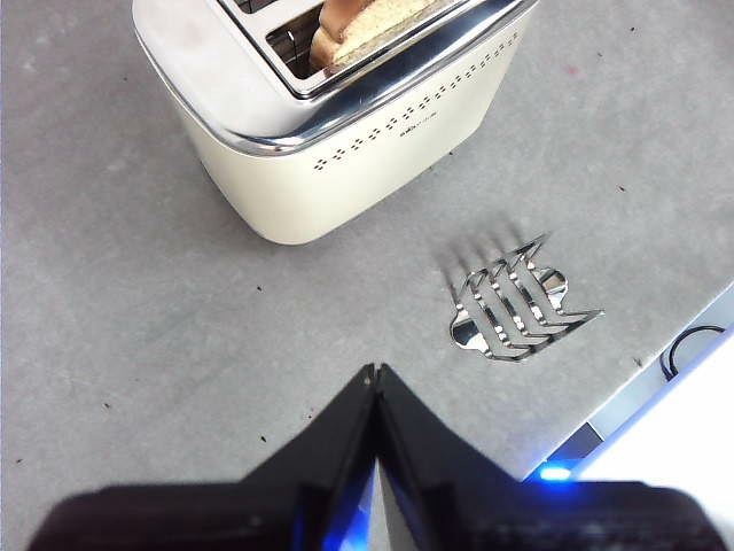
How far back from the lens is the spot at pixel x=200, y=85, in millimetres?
290 millimetres
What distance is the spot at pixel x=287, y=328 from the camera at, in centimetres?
44.0 centimetres
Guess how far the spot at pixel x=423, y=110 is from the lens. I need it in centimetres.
34.6 centimetres
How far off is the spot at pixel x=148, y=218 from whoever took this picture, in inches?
18.1 inches
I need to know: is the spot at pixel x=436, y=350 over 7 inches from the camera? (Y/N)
Y
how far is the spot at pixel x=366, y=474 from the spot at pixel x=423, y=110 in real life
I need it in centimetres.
28.5 centimetres
